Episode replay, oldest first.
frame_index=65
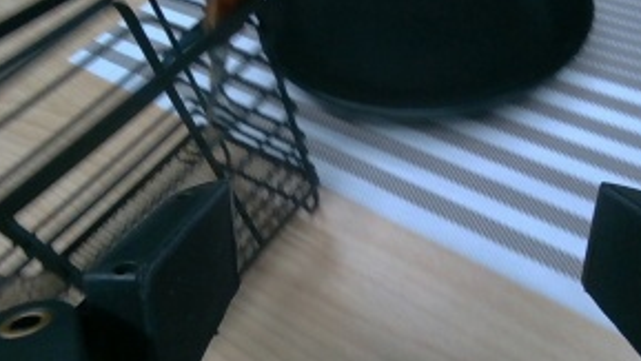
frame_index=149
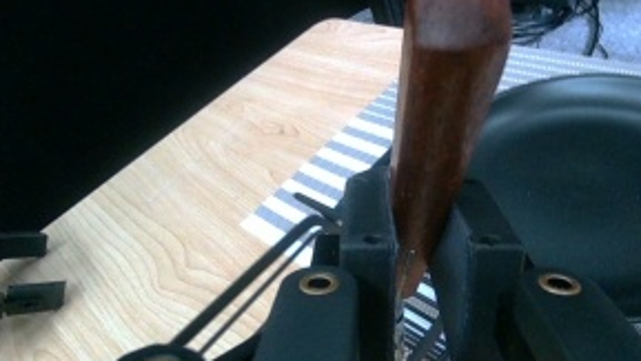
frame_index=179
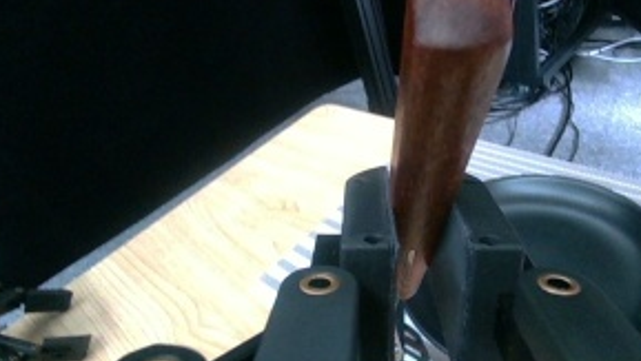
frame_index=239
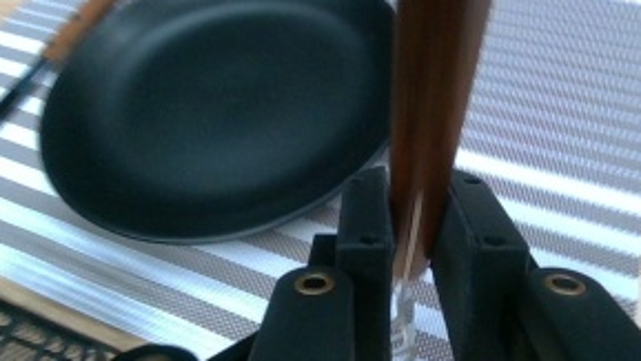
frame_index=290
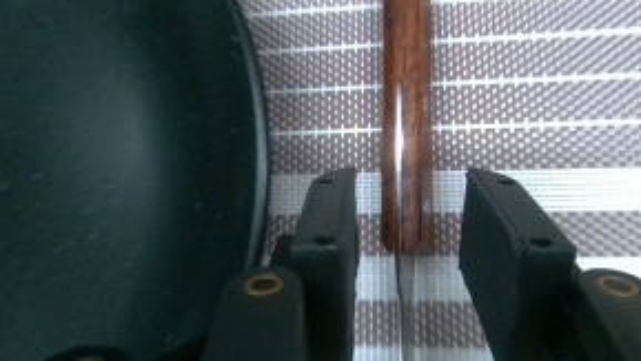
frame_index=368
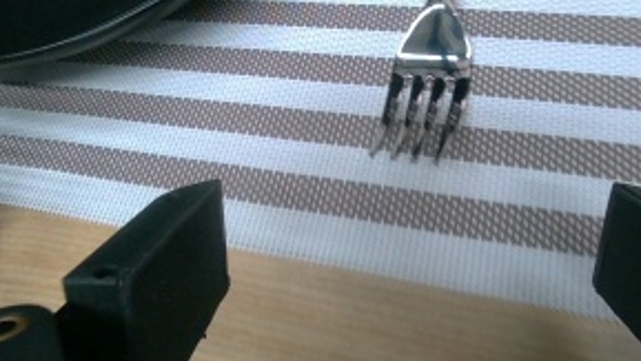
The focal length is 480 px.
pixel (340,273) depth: 131 millimeters
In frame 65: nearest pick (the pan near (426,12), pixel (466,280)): pixel (466,280)
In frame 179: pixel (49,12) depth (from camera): 963 millimeters
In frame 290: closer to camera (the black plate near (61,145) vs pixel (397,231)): pixel (397,231)
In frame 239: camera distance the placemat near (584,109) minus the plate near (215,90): -41 millimeters
